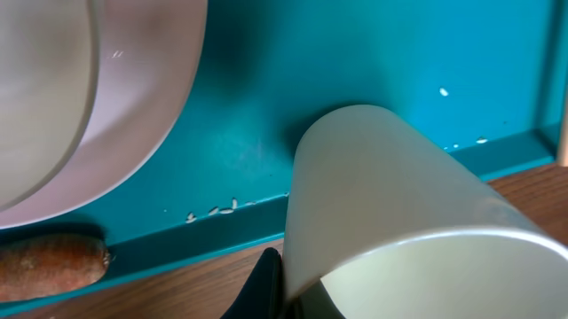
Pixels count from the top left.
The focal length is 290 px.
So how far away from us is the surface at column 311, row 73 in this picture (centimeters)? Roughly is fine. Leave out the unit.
12
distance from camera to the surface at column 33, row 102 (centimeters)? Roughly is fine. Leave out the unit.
10
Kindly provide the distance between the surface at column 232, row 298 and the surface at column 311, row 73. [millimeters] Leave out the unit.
170
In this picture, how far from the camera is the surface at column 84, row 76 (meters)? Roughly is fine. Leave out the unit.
0.09
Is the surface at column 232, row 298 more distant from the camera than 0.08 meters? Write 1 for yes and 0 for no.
1
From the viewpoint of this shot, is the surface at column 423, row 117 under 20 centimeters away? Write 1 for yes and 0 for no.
1
